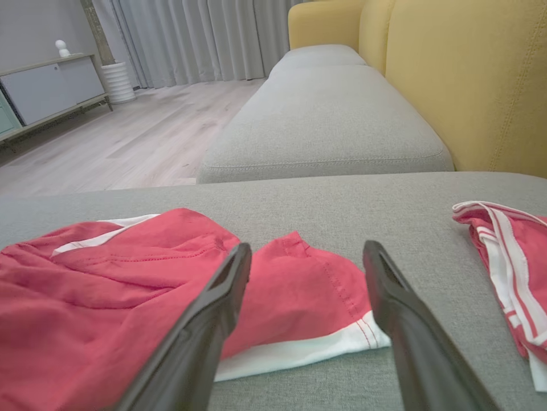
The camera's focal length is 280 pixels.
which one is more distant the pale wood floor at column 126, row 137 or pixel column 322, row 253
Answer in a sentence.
The pale wood floor at column 126, row 137 is farther.
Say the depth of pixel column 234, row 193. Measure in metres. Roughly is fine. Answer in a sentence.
Its depth is about 0.41 meters.
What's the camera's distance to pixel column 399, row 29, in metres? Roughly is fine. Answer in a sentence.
It's roughly 1.10 meters from the lens.
